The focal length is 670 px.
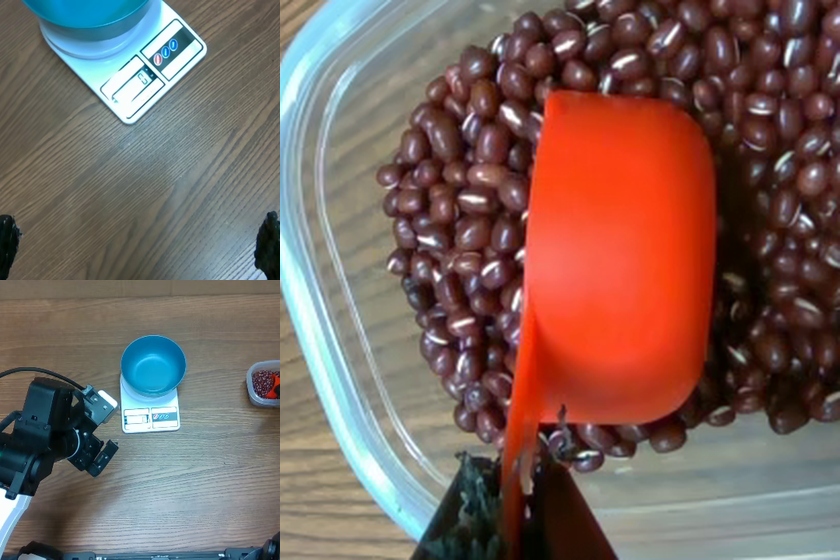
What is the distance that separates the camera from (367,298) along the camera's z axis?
0.228 meters

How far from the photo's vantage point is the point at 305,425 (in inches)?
10.06

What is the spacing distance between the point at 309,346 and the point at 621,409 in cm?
6.9

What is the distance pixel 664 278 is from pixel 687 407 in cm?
3.7

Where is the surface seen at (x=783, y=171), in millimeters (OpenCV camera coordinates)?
(39, -19, 118)

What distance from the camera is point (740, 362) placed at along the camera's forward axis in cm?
12.4

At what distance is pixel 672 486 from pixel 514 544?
0.404ft

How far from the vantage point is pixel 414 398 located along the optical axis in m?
0.226

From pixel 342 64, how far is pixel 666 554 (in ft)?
0.507

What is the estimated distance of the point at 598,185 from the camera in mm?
102

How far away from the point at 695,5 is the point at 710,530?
0.444ft

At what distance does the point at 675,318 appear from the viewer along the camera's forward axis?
10.3 centimetres

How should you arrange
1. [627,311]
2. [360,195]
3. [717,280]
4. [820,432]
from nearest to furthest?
[627,311] → [717,280] → [820,432] → [360,195]

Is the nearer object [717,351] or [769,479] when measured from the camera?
[717,351]

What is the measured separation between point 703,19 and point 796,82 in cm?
2.1

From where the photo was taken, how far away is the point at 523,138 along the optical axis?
136 mm

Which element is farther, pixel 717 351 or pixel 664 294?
pixel 717 351

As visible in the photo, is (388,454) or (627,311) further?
(388,454)

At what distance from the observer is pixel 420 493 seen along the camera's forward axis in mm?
136

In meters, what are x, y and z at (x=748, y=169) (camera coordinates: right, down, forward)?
(0.034, -0.020, 0.120)

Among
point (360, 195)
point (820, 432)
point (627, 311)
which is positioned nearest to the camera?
point (627, 311)

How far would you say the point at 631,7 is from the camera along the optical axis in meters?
0.126

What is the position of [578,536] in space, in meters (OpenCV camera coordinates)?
(0.002, 0.027, 0.070)
